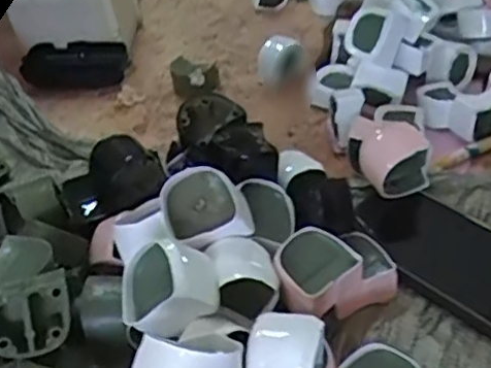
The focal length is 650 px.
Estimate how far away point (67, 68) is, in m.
0.69
